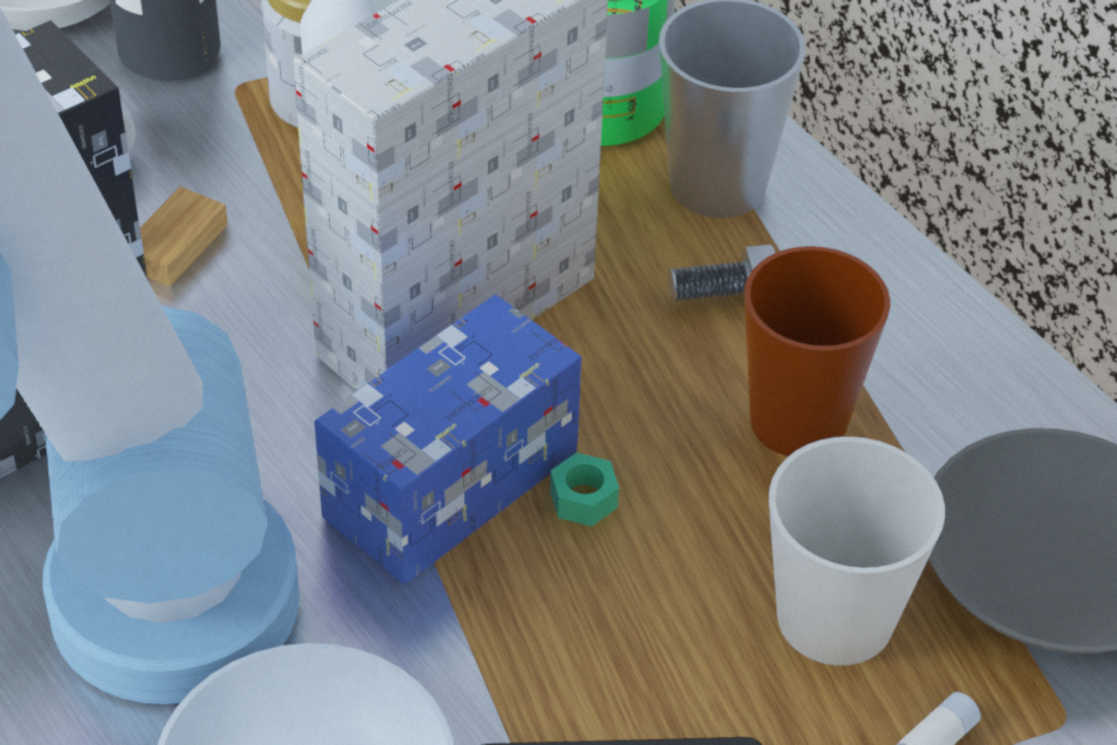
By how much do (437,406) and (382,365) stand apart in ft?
0.260

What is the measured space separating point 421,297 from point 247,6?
1.191ft

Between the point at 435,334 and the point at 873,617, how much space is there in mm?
287

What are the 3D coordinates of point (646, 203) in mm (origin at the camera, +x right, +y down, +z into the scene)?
(52, -100, 1372)

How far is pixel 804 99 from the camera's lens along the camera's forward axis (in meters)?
1.993

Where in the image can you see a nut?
[588, 475]

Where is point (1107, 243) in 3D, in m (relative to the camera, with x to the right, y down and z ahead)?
(0.410, -0.096, 1.731)

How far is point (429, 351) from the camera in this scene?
118.1 cm

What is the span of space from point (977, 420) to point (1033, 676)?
0.169m

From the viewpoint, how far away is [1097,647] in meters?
1.120

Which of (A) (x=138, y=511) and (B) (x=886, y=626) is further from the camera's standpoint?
(B) (x=886, y=626)

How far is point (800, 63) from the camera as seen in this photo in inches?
51.01

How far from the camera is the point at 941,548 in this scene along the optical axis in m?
1.176

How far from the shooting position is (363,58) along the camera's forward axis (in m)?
1.127

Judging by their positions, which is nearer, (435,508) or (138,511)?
(138,511)

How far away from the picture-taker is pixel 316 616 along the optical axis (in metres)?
1.163

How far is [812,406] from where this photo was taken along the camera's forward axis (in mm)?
1202

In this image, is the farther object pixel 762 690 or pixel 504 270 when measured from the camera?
pixel 504 270
